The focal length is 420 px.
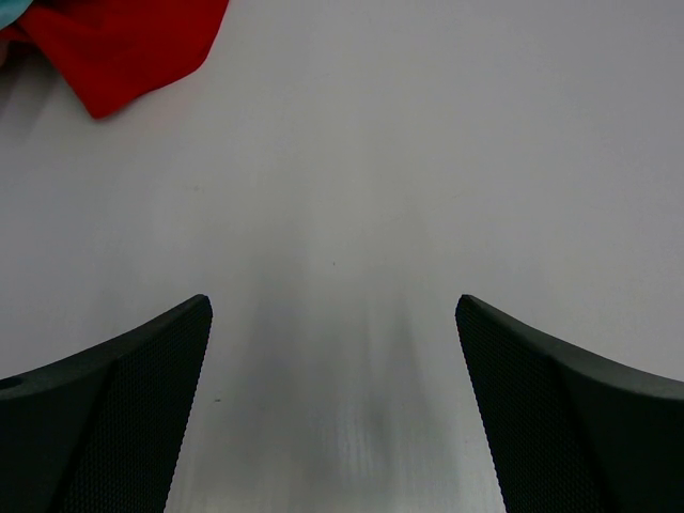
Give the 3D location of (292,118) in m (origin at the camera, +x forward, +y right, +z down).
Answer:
(0.249, -0.030, -0.084)

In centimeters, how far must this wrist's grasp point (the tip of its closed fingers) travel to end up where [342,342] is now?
5.2

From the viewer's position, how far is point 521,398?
4.09 inches

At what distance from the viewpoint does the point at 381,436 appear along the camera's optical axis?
0.18 m

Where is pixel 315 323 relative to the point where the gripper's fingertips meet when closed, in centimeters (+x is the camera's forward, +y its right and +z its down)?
(5.0, -1.0, 1.2)

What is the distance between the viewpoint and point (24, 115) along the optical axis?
0.23m

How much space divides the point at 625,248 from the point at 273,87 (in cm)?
22.6

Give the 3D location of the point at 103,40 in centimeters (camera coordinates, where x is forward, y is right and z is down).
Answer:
(21.1, -12.2, -11.1)

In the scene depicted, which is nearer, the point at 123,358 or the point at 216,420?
the point at 123,358

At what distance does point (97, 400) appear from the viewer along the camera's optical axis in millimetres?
82

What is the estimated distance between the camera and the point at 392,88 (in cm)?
26.6

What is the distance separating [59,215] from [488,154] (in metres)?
0.24

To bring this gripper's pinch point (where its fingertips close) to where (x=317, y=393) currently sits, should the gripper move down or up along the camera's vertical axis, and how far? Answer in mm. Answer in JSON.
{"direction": "down", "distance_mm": 42}

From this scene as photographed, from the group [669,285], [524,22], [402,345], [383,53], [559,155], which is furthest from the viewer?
[524,22]

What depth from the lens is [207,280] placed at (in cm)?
20.4

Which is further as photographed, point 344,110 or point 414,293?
point 344,110

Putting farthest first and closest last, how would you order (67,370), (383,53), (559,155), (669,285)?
(383,53)
(559,155)
(669,285)
(67,370)

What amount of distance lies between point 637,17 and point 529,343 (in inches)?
13.69

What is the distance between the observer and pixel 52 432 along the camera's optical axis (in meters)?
0.07

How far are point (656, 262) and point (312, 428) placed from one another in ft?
0.67

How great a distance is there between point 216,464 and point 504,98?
26.5 centimetres

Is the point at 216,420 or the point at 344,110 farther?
the point at 344,110

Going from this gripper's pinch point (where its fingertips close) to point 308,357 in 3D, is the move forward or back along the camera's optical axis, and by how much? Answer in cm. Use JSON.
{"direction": "forward", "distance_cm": 4.3}

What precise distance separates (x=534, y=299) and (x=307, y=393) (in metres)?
0.12

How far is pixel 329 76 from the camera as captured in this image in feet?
0.87

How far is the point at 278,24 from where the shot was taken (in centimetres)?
28.3

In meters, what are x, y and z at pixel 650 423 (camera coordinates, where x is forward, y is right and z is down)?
(0.061, 0.045, 0.024)
